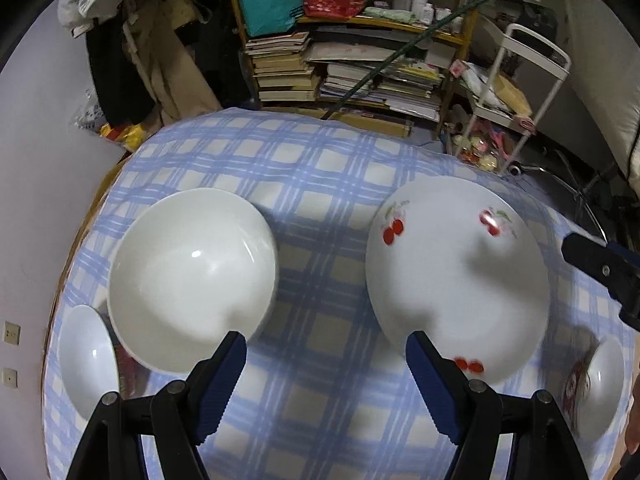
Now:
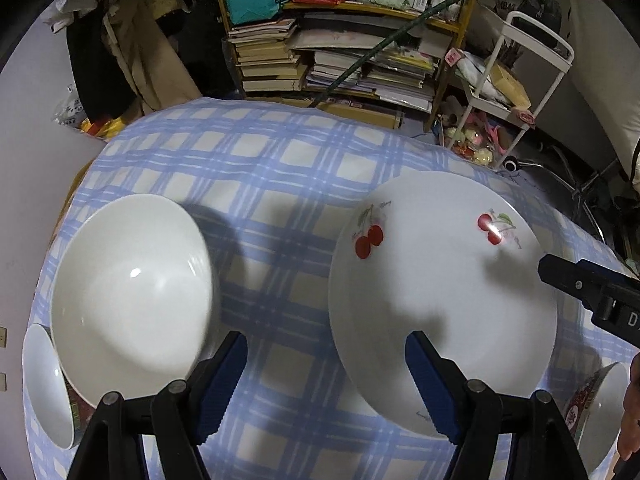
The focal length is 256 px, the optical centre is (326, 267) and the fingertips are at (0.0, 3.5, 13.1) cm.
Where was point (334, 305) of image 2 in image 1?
[370, 277]
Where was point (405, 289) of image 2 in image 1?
[421, 270]
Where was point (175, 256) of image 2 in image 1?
[232, 241]
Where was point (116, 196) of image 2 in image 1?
[163, 193]
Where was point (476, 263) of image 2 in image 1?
[479, 250]
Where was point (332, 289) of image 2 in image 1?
[368, 265]
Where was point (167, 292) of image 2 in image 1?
[219, 273]
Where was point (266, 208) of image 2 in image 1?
[306, 205]
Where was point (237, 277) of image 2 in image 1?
[284, 261]
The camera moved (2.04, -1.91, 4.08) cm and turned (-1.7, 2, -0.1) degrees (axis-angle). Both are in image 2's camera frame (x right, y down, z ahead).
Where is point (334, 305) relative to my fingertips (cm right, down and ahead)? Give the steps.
In image 1: (370, 277)
Lens distortion: small
Corrected for the turn = (370, 277) rotated by (1.7, -2, 0.1) degrees = (361, 269)
Shift in y = 269 − 305 = -36 px
Pixels from centre = 269 − 267 = 2 px
Depth = (focal length × move down − pixels from centre × move ahead) ÷ shift = (256 × (-1.91) − 2 × 4.08) ÷ (-36) = (-488.96 − 8.16) ÷ (-36) = -497.12 ÷ (-36) = 13.8 cm
Right of the camera = (x − centre x) × depth ÷ focal length = (334 − 326) × 13.8 ÷ 256 = 0.4 cm
Down from the camera = (y − centre y) × depth ÷ focal length = (305 − 267) × 13.8 ÷ 256 = 2.0 cm
From the fingertips = (right, down, depth) − fingertips = (0.4, 2.0, 13.8) − (0.0, 3.5, 13.1) = (0.4, -1.5, 0.7) cm
Between the fingers? maybe
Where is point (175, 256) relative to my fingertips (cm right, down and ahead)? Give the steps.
In image 1: (232, 241)
Lens distortion: too large to triangulate
Depth ≈ 15.1 cm
Right of the camera ≈ -10.2 cm
Down from the camera ≈ -0.8 cm
From the fingertips = (right, down, depth) − fingertips = (-10.2, -0.8, 15.1) − (0.0, 3.5, 13.1) = (-10.2, -4.3, 2.0) cm
Between the fingers? no
